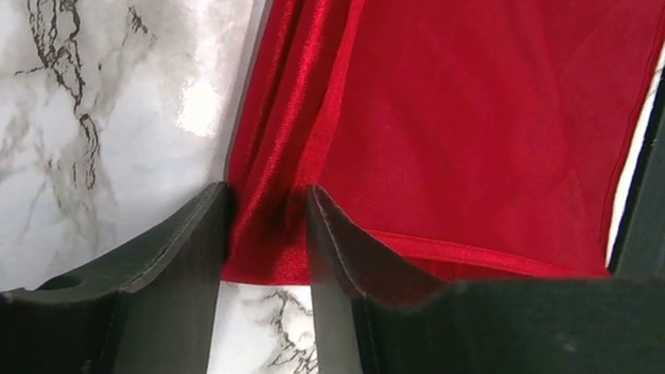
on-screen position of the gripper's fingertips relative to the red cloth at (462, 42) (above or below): Below.
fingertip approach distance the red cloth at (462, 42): 6.5 centimeters.
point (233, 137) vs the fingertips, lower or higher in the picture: Higher.
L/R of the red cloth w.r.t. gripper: Right.
